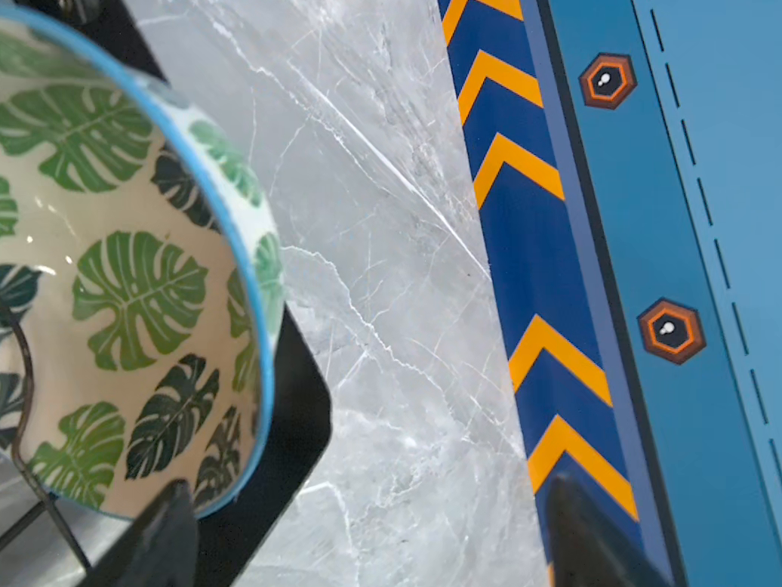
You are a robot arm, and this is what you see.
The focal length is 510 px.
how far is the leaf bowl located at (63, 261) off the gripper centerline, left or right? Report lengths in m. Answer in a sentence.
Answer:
Measured sideways from the fingers, the position of the leaf bowl located at (63, 261) is 0.104 metres to the left.
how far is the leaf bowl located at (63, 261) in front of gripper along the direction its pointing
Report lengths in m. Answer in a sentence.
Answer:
The fingertips would draw level with the leaf bowl located at (63, 261) after a forward move of 0.081 metres.
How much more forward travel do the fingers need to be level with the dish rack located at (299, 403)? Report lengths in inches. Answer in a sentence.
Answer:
Counting only the direction the gripper points, the dish rack located at (299, 403) is ahead of the jaw tips by 2.8 inches.
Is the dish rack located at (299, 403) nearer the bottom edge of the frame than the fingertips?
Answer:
No.
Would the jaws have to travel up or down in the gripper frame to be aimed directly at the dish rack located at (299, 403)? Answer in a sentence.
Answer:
For pointing at the dish rack located at (299, 403), the required vertical shift in the gripper frame is down.
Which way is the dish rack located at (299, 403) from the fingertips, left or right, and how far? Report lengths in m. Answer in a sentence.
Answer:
The side-to-side move that centers the gripper on the dish rack located at (299, 403) is 0.028 metres to the left.
